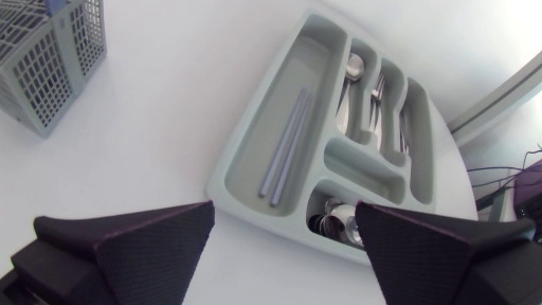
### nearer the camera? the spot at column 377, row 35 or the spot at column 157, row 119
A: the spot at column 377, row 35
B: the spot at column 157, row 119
B: the spot at column 157, row 119

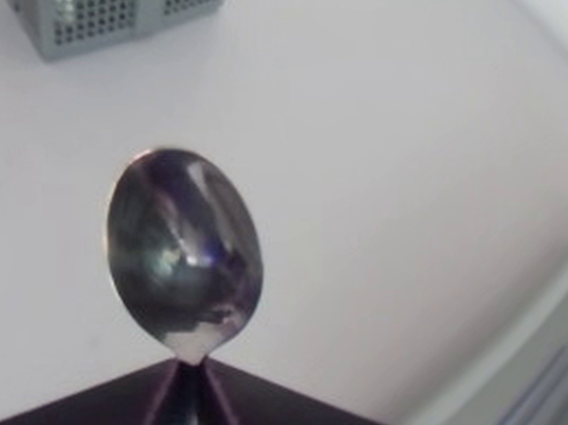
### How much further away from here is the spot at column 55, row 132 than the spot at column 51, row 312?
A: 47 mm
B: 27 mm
A: 47 mm

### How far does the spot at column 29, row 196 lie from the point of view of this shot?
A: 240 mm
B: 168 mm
A: 240 mm

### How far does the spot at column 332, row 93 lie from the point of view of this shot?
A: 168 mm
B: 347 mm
B: 347 mm

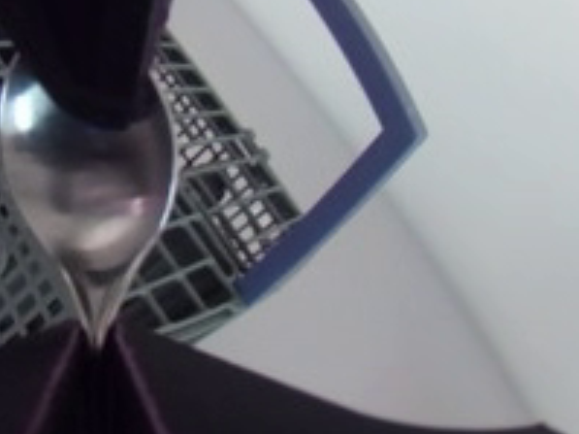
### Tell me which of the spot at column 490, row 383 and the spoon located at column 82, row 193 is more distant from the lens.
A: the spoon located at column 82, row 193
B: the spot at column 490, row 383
B: the spot at column 490, row 383

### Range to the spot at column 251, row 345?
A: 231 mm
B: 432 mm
B: 432 mm

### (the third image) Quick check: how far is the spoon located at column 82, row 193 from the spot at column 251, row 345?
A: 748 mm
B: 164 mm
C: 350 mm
C: 350 mm

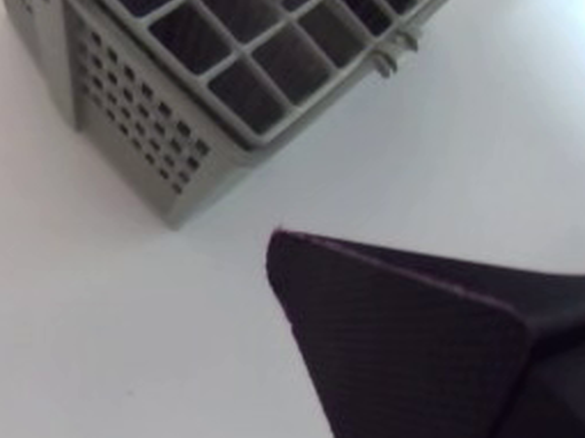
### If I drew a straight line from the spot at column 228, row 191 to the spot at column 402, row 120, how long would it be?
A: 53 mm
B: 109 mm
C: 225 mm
B: 109 mm

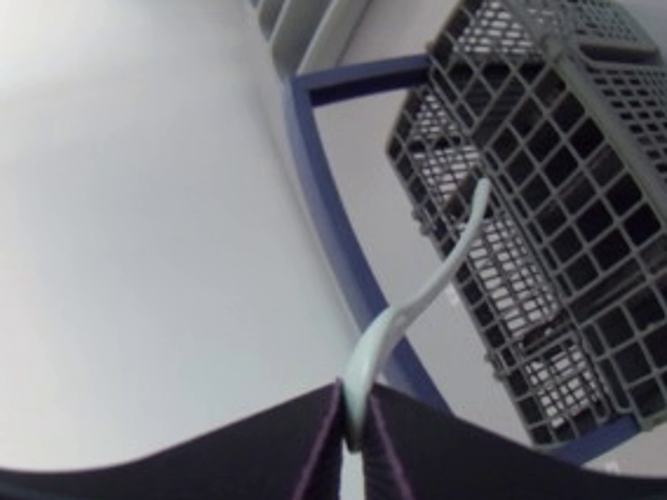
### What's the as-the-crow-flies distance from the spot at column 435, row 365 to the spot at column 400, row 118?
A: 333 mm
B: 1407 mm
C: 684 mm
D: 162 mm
A: 333 mm

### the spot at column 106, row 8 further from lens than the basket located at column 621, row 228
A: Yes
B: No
A: Yes

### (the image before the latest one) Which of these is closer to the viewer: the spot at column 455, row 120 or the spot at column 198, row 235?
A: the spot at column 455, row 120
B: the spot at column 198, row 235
B: the spot at column 198, row 235

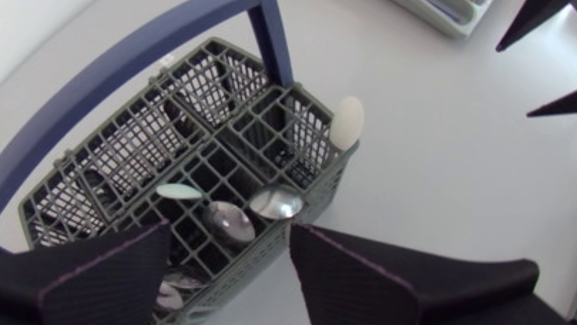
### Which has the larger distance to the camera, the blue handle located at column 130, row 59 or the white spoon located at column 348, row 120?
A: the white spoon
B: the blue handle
A: the white spoon

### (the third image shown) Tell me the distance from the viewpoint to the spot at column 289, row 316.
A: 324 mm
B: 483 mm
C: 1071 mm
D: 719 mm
B: 483 mm

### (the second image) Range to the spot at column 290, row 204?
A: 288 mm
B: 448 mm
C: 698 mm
A: 288 mm

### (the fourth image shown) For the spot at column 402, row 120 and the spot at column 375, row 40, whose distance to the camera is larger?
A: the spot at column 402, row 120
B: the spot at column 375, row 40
A: the spot at column 402, row 120

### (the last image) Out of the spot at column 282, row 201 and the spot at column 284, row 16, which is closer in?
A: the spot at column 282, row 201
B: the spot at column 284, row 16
A: the spot at column 282, row 201

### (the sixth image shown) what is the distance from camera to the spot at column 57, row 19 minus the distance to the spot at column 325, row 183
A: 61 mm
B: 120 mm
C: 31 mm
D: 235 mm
D: 235 mm

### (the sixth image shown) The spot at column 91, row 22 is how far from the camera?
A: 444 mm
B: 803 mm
A: 444 mm

